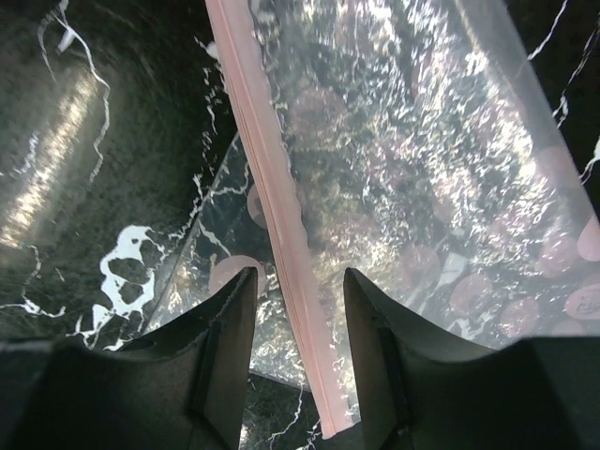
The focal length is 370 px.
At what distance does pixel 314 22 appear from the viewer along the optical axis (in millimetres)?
147

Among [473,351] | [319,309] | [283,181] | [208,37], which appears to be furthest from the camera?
[319,309]

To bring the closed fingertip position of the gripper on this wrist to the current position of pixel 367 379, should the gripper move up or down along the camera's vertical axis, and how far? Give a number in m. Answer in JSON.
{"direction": "down", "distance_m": 0.022}

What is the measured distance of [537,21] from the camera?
16.7 centimetres

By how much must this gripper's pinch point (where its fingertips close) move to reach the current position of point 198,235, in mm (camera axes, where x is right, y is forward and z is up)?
(-45, 13, 16)

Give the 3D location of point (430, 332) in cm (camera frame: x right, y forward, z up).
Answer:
(2.9, 8.3, -2.3)

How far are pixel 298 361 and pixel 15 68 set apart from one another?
0.173 m

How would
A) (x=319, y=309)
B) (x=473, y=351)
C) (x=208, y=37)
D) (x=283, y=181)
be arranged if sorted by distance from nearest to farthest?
(x=473, y=351) < (x=208, y=37) < (x=283, y=181) < (x=319, y=309)

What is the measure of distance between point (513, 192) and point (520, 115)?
0.127ft

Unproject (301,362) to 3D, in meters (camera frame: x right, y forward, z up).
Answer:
(-0.001, 0.192, -0.070)

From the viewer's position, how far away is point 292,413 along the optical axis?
0.658 feet

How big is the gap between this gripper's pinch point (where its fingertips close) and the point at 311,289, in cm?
3.3

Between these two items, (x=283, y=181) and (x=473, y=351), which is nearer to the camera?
(x=473, y=351)

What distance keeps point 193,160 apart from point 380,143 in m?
0.083

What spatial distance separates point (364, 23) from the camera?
0.151 m

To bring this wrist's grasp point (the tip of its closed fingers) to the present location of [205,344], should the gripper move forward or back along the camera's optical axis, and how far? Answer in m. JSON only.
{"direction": "back", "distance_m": 0.071}

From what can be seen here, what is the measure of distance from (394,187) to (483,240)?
6.2cm

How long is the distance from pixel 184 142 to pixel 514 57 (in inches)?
6.11

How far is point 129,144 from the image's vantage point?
14.6 cm

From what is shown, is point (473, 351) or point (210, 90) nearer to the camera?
point (473, 351)

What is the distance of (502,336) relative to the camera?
21.7 cm

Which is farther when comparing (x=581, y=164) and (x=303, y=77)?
(x=581, y=164)

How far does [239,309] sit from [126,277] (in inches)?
3.03

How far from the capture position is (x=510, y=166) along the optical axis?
0.609 feet

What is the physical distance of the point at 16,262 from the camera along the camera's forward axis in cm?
14.9

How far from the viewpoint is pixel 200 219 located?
16.0cm

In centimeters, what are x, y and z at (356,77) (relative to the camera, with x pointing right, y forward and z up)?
(2.3, 15.7, 6.5)
